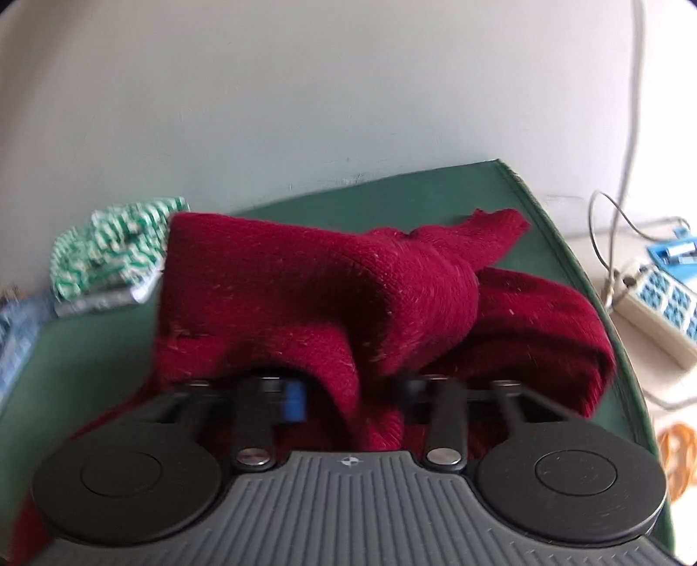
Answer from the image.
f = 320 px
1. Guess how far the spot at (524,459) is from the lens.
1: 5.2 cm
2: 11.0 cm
1: 5.2 cm
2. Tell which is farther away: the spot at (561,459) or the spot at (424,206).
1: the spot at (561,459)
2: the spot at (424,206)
2: the spot at (424,206)
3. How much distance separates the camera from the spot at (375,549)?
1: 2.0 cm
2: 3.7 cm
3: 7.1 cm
2: 3.7 cm
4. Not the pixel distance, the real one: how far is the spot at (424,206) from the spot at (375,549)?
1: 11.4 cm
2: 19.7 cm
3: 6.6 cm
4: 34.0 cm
4: 34.0 cm
